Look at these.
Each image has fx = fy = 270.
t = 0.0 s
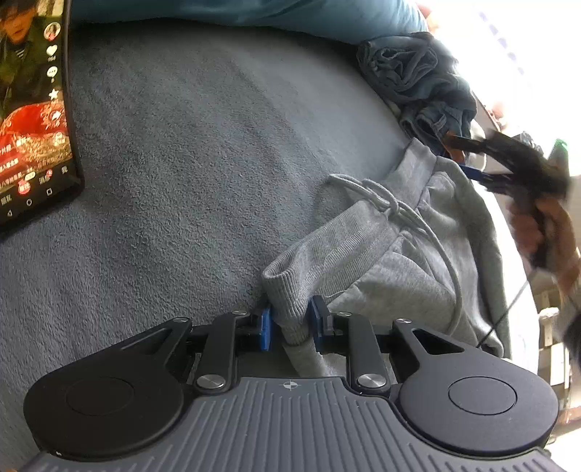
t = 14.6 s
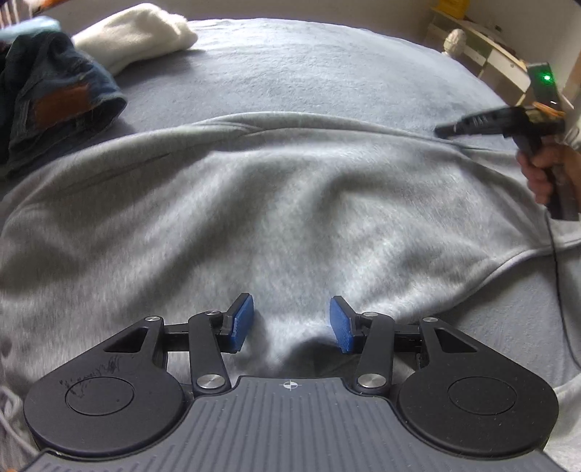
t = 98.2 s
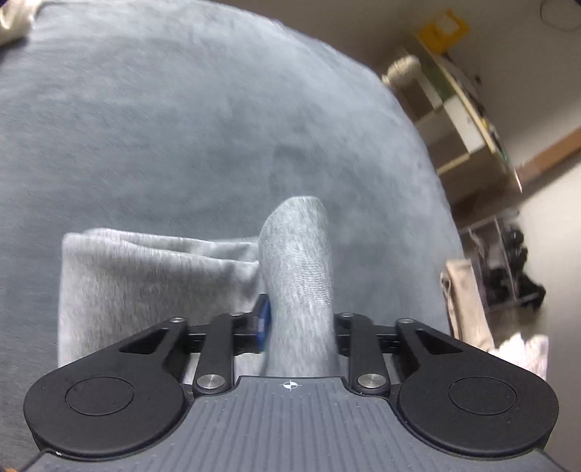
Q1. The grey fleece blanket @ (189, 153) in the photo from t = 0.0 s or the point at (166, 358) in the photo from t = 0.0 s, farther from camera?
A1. The grey fleece blanket @ (189, 153) in the photo from t = 0.0 s

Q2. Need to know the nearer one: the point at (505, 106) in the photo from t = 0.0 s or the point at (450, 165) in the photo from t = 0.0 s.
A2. The point at (450, 165) in the photo from t = 0.0 s

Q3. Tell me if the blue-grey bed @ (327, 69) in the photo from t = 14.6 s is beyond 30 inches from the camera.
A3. No

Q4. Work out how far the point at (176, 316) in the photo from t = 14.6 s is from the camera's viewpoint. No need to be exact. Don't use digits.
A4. Five inches

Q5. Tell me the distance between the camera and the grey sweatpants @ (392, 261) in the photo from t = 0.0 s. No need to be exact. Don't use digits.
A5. Seven inches

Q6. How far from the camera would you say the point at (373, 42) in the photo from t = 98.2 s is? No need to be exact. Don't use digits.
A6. Forty-two inches

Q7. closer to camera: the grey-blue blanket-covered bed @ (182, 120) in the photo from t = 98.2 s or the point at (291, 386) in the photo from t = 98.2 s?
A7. The point at (291, 386) in the photo from t = 98.2 s

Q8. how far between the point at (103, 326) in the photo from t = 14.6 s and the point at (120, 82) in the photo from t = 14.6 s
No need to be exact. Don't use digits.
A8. Thirteen inches

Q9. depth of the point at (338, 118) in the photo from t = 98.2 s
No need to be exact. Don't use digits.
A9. Seventeen inches

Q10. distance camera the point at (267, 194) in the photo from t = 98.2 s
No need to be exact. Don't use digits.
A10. Eleven inches

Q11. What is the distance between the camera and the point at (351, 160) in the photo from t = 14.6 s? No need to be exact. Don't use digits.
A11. Nine inches

